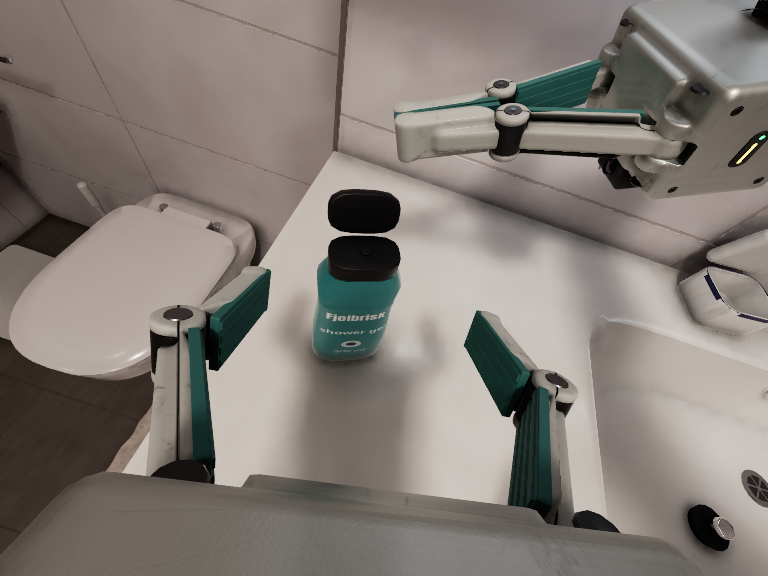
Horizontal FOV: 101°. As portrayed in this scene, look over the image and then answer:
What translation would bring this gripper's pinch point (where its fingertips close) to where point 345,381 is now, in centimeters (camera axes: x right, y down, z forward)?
(-3.2, 7.6, 13.8)

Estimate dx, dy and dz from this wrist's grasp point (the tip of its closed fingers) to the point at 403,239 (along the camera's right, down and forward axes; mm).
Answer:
(32, -80, 252)

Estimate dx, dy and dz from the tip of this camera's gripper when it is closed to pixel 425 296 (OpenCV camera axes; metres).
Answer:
(0.056, -0.005, 0.210)

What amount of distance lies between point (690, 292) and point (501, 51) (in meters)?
0.418

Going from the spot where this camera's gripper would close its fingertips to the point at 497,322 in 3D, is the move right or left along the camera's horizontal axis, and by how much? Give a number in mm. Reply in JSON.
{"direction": "right", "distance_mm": 67}

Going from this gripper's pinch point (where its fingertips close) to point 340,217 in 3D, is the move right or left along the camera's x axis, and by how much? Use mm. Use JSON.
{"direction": "left", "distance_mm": 22}

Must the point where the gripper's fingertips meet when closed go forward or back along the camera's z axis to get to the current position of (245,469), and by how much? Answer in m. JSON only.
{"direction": "forward", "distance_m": 0.086}

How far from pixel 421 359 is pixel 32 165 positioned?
146.8 cm

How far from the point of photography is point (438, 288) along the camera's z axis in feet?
1.285

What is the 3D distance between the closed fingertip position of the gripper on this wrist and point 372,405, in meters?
0.163

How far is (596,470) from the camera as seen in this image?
310mm

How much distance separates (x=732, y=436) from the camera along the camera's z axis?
46.6 cm

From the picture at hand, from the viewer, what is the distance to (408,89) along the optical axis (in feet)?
1.309

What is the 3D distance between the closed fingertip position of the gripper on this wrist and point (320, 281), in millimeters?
61

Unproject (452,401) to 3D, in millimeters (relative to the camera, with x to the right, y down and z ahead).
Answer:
(69, 114, 319)

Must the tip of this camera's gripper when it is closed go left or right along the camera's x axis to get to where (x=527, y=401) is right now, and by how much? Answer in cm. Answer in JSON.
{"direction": "right", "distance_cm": 6.4}

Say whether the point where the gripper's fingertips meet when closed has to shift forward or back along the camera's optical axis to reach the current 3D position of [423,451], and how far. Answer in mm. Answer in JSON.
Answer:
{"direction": "forward", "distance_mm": 118}

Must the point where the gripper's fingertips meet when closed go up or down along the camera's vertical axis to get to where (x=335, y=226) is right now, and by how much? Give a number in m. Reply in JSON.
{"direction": "up", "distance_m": 0.055}

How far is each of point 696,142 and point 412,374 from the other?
0.264 m

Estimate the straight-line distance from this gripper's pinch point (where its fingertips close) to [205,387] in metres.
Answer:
0.097
